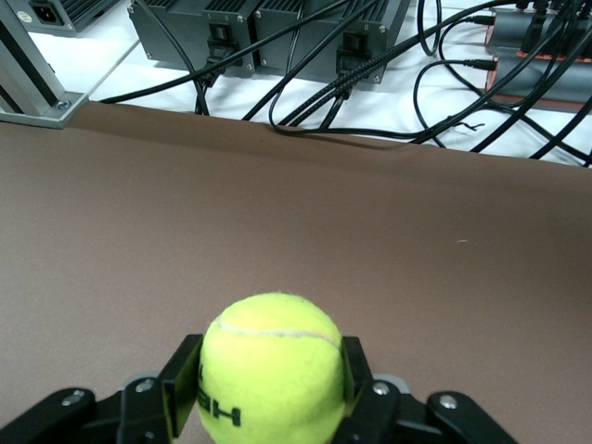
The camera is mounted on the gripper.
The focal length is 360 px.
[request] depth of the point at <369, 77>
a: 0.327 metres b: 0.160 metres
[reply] a: 0.327 metres
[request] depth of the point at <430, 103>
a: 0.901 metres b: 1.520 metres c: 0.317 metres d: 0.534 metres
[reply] c: 0.317 metres
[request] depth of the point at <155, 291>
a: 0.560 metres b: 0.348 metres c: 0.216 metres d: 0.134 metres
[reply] c: 0.216 metres
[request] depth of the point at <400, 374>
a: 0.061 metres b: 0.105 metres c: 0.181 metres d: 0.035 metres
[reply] c: 0.181 metres
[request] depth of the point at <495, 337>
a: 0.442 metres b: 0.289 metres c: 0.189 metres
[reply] c: 0.189 metres
